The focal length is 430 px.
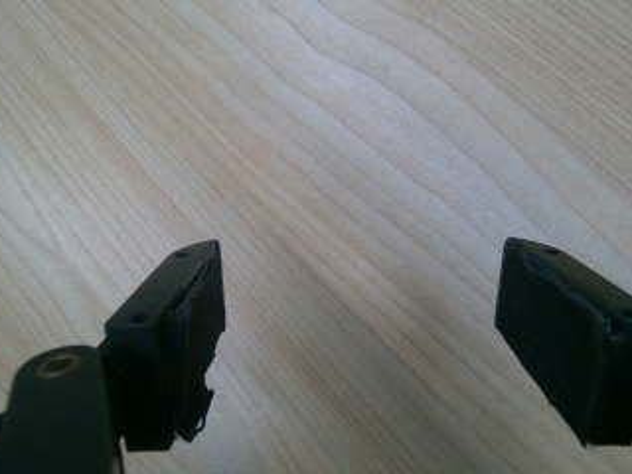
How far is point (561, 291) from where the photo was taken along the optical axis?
72 mm

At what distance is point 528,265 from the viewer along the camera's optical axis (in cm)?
8.3

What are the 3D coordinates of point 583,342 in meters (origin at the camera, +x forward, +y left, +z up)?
(0.067, -0.043, -0.017)

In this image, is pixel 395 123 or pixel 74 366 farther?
pixel 395 123

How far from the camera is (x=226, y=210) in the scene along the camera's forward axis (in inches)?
5.35

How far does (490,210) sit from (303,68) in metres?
0.08

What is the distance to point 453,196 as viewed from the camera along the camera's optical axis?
0.13m

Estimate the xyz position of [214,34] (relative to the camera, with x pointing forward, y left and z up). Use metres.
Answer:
(0.148, 0.035, 0.070)

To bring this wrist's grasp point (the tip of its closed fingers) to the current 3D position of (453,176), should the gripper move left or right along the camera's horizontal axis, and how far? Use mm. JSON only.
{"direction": "right", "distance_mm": 32}

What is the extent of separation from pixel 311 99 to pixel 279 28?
2.9 centimetres

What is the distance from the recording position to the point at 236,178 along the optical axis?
0.14 meters

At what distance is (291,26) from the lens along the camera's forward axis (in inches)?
5.80

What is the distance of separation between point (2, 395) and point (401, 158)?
14.0 centimetres

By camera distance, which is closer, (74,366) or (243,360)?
(74,366)

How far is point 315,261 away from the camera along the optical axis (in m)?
0.13

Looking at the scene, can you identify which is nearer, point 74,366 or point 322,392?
point 74,366

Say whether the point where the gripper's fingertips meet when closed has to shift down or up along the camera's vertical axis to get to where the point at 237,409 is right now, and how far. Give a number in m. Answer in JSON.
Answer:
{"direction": "down", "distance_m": 0.043}

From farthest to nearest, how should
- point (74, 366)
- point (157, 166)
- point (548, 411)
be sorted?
point (157, 166) → point (548, 411) → point (74, 366)

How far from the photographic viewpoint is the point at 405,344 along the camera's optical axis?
125mm

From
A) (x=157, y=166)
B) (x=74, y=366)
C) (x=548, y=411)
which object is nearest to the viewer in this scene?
(x=74, y=366)

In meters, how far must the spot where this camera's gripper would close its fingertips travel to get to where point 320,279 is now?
0.02

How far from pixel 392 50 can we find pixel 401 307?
85 millimetres

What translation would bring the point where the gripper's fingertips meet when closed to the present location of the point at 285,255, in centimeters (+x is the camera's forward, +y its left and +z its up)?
(2.0, 2.1, 0.1)

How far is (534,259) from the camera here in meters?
0.08

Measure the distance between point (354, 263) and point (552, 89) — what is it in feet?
0.28

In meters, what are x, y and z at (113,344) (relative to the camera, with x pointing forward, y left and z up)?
(0.065, 0.030, -0.016)
